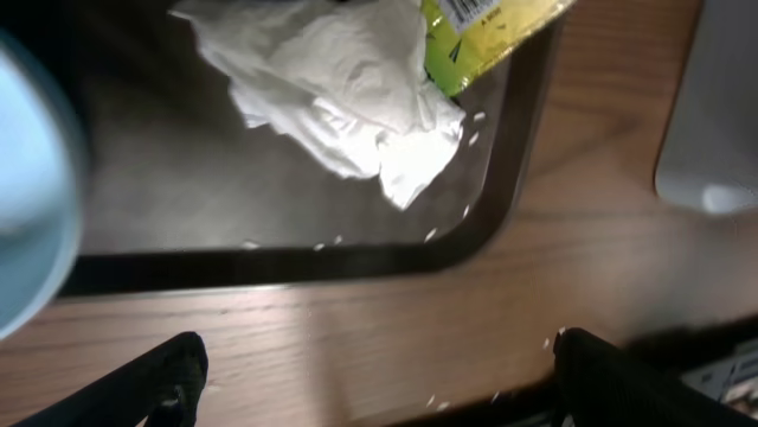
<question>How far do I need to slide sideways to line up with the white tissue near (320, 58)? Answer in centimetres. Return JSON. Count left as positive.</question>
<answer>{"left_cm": 2.2}</answer>
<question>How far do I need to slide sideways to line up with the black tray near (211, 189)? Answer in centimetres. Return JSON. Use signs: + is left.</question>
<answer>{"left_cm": 7.2}</answer>
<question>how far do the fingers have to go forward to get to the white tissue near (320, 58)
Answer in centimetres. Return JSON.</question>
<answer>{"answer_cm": 8.0}</answer>
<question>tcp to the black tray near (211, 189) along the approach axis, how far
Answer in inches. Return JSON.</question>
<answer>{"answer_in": 3.2}</answer>
